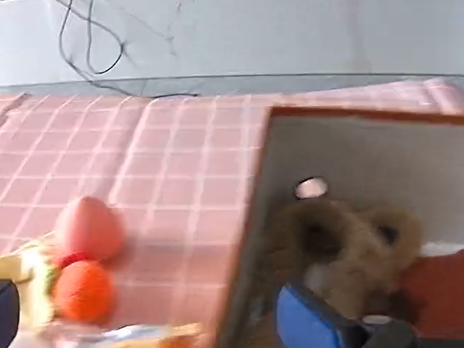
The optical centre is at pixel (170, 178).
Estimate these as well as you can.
**Question:** Measured from the camera, what are the coordinates of the flat rust-red bear-shaped sponge along x right, y down, z forward? Please use inches.
**Answer:** [7.7, 3.0, 11.4]

**Question:** How is the round orange plush ball positioned relative to the camera? Give its x, y, z in inches, where the axes are x right, y down, z forward.
**Answer:** [-1.8, 3.3, 13.9]

